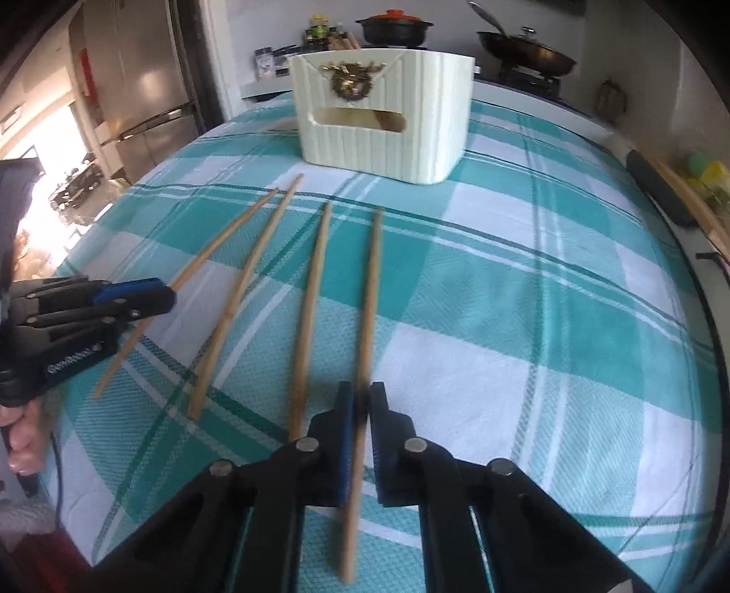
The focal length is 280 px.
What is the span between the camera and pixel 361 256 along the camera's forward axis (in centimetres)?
18.1

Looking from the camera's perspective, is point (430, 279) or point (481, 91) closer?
point (430, 279)

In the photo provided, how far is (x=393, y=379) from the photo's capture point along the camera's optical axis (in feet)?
0.432

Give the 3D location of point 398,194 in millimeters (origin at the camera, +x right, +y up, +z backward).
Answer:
(33, 103, -223)

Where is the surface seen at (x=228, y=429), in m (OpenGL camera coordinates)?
(-0.065, -0.056, -0.119)

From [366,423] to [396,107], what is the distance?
22.4cm

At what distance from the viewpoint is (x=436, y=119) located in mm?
177

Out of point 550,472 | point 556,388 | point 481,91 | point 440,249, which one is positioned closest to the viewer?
point 550,472

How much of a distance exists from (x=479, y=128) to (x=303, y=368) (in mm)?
443

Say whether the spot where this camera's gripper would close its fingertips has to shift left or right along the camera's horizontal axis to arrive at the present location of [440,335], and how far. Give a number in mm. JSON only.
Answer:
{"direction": "right", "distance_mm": 41}

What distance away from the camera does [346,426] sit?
90 millimetres

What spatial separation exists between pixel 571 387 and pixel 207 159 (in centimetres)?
48.6

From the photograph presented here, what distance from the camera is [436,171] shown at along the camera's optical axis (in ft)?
0.723

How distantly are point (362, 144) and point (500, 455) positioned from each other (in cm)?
25.6

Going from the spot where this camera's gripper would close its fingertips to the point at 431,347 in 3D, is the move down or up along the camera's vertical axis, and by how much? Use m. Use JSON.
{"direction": "up", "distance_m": 0.020}

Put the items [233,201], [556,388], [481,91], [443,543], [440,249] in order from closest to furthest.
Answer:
[443,543] → [556,388] → [440,249] → [233,201] → [481,91]

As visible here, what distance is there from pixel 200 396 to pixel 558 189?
378 mm

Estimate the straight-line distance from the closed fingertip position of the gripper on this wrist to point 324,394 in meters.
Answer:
0.018

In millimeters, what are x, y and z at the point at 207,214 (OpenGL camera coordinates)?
(-147, 98, -230)

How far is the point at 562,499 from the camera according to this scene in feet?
0.283

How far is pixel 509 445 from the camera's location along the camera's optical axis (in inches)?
4.24

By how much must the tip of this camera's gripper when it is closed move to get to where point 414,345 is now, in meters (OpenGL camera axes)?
(0.027, 0.021, -0.013)

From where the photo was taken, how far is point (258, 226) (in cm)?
20.8

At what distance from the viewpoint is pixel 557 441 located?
10.4cm

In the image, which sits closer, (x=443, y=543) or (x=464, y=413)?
(x=443, y=543)

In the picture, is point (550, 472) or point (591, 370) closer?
point (550, 472)

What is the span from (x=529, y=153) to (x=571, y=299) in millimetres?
276
